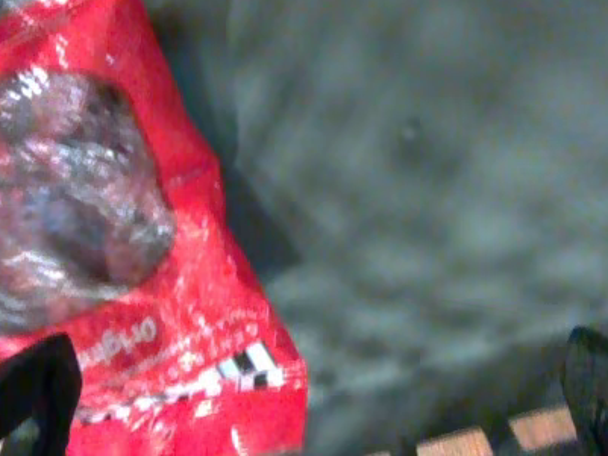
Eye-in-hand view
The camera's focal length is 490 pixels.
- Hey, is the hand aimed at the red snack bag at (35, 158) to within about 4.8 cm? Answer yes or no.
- No.
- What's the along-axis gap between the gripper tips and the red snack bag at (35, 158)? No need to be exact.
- 6 cm from the fingertips.
